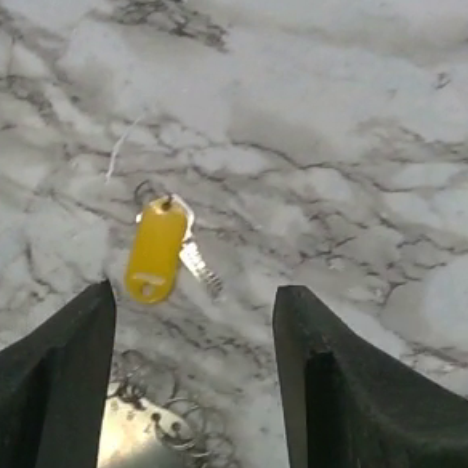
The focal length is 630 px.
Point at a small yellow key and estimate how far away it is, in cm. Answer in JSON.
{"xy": [153, 263], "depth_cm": 28.6}
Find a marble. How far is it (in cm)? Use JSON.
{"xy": [420, 61], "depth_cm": 29.9}
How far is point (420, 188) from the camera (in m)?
0.288
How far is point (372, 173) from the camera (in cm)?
29.1
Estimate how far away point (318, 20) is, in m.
0.307
